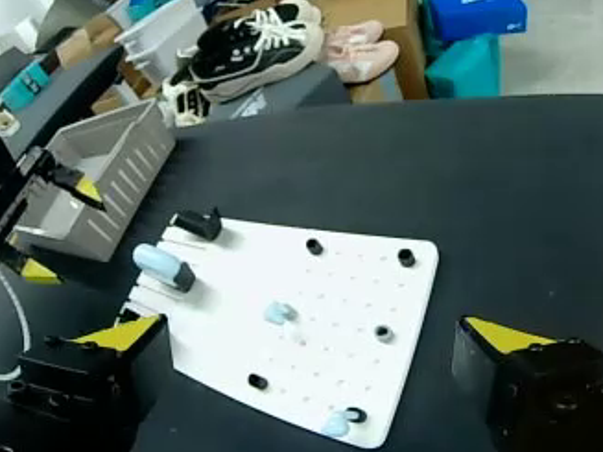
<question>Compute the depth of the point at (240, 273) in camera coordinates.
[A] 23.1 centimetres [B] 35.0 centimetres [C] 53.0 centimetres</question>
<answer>B</answer>
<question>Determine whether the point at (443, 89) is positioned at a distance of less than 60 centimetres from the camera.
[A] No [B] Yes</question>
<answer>A</answer>
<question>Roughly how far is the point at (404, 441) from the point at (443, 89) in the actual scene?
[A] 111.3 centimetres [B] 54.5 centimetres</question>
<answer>A</answer>
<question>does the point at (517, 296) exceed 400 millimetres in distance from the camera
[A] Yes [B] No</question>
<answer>B</answer>
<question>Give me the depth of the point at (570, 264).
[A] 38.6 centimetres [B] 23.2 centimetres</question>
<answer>B</answer>
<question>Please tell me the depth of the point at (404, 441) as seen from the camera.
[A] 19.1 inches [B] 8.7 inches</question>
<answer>B</answer>
